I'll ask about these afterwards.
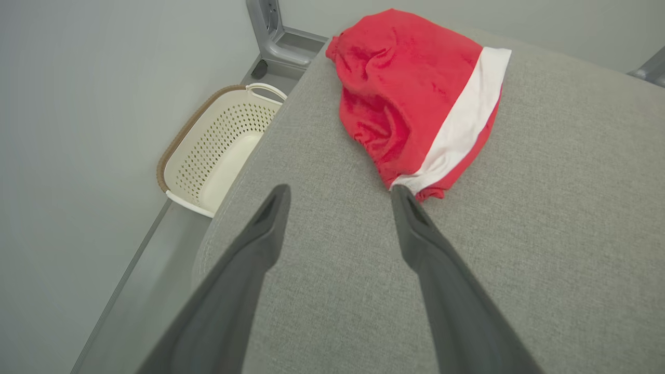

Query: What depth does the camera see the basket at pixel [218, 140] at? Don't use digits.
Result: sixty-one centimetres
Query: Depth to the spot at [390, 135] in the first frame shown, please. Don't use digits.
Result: twenty-four centimetres
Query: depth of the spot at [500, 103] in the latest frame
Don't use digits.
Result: twenty-nine centimetres
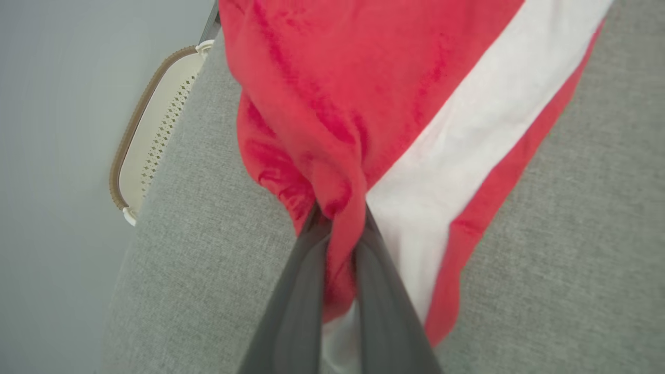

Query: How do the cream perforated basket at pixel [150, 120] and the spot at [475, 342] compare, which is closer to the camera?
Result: the spot at [475, 342]
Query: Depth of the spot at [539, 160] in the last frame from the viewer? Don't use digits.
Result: eleven centimetres
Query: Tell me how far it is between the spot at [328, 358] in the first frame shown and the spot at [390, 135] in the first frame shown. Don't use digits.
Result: twenty centimetres
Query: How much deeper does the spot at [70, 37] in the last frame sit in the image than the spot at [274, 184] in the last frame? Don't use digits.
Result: nineteen centimetres
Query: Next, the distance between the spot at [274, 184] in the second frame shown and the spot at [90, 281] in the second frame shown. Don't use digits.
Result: fifty centimetres
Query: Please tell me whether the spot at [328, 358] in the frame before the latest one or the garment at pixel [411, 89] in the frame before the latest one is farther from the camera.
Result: the garment at pixel [411, 89] in the frame before the latest one
